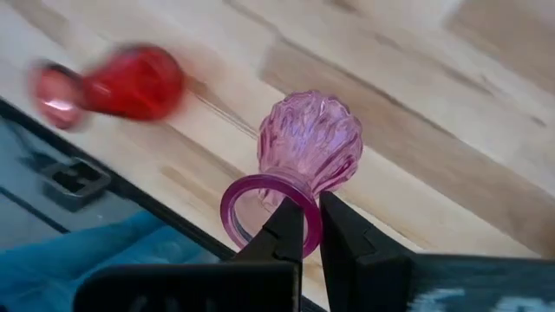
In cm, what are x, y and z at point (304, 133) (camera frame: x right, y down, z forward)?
(1.0, -1.1, 13.4)

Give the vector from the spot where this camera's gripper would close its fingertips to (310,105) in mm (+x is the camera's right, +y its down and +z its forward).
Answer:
(3, -45, 33)

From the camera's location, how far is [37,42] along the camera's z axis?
0.287 m

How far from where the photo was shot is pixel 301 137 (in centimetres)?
13.3

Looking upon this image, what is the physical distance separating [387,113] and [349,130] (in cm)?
9.9

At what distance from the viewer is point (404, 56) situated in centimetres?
20.6

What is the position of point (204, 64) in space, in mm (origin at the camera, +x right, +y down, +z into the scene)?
(-70, -82, 249)

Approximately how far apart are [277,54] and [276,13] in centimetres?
3.0

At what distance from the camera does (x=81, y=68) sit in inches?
11.21

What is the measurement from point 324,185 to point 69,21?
30.1 cm

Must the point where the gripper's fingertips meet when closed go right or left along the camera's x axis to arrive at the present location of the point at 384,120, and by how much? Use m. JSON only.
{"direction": "right", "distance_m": 0.071}

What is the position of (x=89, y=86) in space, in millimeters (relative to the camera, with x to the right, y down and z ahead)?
(-130, -47, 186)

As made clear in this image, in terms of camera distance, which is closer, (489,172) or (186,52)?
(489,172)

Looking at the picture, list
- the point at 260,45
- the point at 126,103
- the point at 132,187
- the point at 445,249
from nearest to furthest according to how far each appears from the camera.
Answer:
the point at 126,103 → the point at 260,45 → the point at 445,249 → the point at 132,187

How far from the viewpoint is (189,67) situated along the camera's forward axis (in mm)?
253

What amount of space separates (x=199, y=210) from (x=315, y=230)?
0.247 metres

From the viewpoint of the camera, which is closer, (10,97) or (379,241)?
(379,241)

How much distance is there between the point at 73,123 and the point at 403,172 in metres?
0.246

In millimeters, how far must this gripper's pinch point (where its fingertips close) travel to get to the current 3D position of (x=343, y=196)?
158

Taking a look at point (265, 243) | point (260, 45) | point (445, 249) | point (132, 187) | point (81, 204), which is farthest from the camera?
point (132, 187)

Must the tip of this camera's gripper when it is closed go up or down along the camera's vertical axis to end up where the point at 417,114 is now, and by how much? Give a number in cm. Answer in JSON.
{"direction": "up", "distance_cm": 5.1}

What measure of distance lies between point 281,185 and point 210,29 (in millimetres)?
189

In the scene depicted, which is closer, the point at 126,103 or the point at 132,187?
the point at 126,103

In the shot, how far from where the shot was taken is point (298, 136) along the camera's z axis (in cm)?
13.3

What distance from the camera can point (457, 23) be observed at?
7.50 inches

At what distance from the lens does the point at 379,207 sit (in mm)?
254

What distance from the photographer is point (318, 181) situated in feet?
0.412
